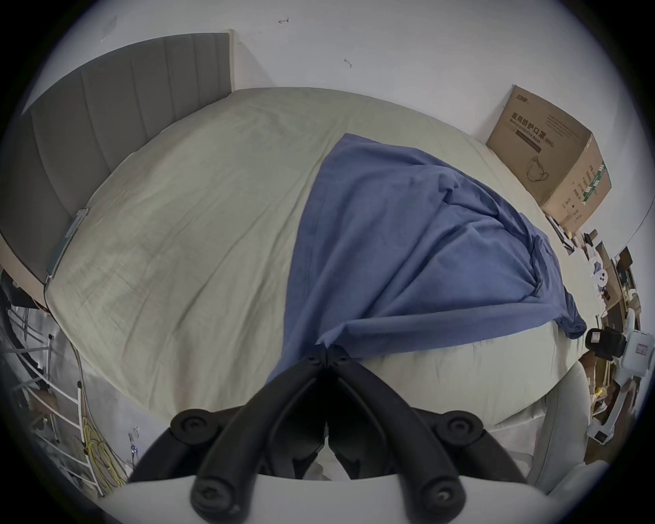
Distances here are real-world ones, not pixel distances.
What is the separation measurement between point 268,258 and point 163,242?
0.424 feet

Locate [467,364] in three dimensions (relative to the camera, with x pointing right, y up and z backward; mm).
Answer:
(136, -99, -140)

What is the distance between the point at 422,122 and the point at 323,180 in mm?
681

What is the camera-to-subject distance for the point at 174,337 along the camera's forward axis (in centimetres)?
12.0

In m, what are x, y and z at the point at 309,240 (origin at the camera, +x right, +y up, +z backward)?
(-0.018, 0.022, -0.190)

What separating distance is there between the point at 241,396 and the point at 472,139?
1.297 metres

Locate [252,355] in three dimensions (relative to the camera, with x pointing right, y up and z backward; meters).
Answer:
(-0.056, -0.070, -0.129)

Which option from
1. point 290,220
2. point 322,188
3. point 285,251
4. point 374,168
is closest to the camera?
point 285,251

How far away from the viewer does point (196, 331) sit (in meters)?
0.127

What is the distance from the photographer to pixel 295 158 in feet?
0.893

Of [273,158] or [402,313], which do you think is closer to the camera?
[402,313]

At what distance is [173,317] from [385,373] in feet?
0.599

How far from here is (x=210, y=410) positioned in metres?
0.098

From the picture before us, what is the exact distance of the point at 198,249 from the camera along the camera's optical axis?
167mm

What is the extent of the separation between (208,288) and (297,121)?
16.27 inches

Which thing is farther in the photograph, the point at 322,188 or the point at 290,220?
the point at 322,188

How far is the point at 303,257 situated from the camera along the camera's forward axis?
7.06 inches

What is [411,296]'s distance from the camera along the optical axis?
6.25 inches

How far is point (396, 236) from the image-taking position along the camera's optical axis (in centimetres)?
19.8

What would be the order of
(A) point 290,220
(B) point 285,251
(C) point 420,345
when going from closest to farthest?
(C) point 420,345
(B) point 285,251
(A) point 290,220

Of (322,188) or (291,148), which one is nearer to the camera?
(322,188)

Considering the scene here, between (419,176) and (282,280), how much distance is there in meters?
0.244

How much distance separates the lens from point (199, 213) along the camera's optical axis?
193 millimetres
